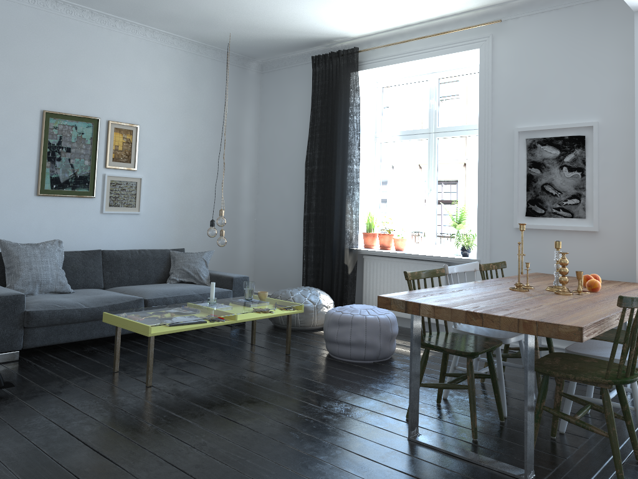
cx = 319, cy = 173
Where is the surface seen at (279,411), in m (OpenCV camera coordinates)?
(-0.23, 1.36, 3.14)

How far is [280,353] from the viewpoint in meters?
4.43

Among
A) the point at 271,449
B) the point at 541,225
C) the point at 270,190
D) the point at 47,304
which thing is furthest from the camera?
the point at 270,190

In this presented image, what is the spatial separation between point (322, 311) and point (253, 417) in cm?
238

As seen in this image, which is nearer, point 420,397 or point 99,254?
point 420,397

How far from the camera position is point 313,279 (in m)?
6.23

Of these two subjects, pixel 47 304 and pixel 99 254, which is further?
pixel 99 254

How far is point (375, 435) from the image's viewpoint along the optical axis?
9.37 ft

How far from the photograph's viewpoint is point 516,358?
4531 mm

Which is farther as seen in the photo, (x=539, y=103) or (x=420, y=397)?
(x=539, y=103)

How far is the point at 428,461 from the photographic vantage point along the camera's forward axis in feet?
8.41

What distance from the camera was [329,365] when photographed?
4.14m

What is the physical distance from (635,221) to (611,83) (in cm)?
112

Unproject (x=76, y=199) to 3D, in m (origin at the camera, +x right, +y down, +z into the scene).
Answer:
(-2.41, 0.25, 5.46)

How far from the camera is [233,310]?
10.4 metres

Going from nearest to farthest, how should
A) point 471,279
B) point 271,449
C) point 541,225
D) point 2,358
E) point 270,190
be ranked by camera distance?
1. point 271,449
2. point 2,358
3. point 541,225
4. point 471,279
5. point 270,190

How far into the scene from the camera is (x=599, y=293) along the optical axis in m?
3.34

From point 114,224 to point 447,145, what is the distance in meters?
3.63

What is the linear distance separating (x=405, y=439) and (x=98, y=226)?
3.98 m

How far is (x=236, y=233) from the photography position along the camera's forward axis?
6.95m

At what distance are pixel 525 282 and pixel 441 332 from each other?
83 centimetres

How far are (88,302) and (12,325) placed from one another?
1.94 feet

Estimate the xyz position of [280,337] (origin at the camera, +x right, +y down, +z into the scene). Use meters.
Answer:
(-0.35, 1.49, 5.01)
